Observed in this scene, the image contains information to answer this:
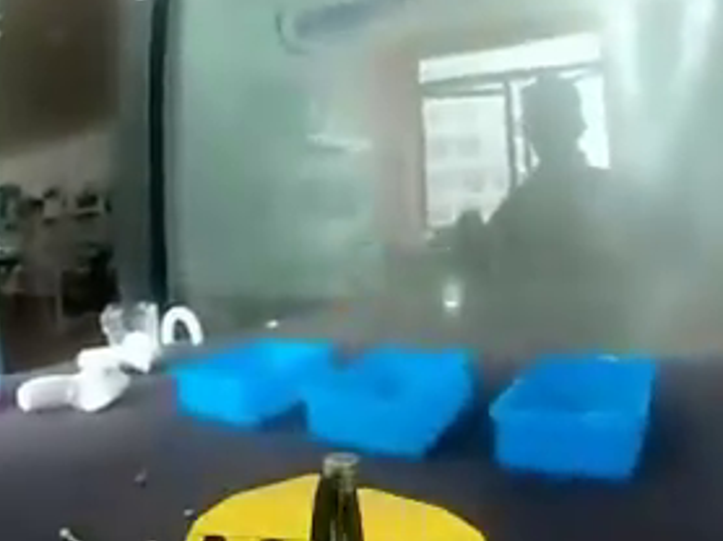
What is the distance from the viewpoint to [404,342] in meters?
0.81

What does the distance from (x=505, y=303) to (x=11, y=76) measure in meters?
1.61

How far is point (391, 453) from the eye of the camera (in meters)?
0.45

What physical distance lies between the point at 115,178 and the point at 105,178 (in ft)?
0.77

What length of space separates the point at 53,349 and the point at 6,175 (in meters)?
0.57

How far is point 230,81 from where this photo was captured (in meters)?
0.92

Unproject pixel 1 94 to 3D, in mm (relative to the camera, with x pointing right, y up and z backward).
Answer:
(-1180, 551, -1456)

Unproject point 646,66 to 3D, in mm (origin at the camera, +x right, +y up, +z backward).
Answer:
(363, 252, -598)

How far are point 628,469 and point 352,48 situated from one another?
2.264 feet

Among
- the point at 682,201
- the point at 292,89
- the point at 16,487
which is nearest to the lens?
the point at 16,487

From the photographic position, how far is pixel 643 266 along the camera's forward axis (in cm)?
63.3

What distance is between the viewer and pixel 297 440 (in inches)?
19.16

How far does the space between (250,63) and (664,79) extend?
661 mm

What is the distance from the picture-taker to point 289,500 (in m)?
0.10

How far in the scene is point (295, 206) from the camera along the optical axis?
874mm

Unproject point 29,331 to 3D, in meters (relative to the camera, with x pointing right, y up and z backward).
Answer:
(-1.040, -0.212, -1.509)

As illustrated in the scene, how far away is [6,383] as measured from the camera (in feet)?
2.07

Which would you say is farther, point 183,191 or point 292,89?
point 183,191

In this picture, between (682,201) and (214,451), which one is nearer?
(214,451)

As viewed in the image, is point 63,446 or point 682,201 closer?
point 63,446

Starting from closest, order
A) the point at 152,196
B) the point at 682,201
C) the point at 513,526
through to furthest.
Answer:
the point at 513,526 → the point at 682,201 → the point at 152,196

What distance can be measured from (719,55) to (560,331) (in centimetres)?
41.8

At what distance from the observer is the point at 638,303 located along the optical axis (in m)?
0.64
